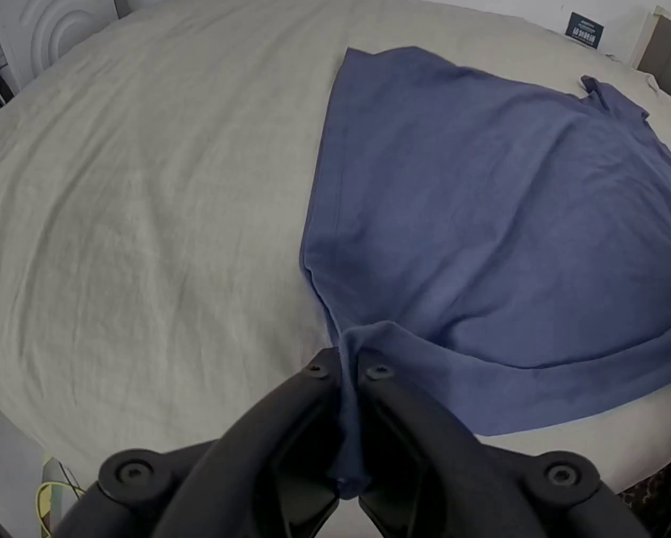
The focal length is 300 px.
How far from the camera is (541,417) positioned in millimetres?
150

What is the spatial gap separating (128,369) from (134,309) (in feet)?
0.139

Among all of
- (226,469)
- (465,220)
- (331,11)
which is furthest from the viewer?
(331,11)

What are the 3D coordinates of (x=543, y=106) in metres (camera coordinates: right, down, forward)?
(0.293, -0.217, 0.311)

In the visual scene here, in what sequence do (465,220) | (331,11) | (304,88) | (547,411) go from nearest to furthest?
(547,411)
(465,220)
(304,88)
(331,11)

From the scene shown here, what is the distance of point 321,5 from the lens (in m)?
0.535

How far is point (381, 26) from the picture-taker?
0.441 m

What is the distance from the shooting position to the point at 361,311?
183mm

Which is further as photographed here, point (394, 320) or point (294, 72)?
point (294, 72)

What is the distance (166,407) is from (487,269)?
9.05 inches

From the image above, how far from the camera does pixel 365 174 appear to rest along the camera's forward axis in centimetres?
24.3

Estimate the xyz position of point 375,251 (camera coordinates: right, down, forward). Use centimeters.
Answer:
(2.8, -1.2, 20.8)

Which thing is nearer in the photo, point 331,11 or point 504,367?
point 504,367

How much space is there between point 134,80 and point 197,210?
0.330 metres

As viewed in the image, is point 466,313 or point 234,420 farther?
point 466,313

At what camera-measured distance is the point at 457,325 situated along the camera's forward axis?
0.179 meters

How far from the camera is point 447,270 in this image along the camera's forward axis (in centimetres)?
19.5

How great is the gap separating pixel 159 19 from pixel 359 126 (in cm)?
76.3

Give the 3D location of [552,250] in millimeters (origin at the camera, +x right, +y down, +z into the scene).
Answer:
(180, -9, 209)

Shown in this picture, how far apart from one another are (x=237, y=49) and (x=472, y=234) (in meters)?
0.443

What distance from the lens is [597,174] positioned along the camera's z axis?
253 mm

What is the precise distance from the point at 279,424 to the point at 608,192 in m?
0.382

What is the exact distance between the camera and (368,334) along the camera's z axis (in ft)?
0.408
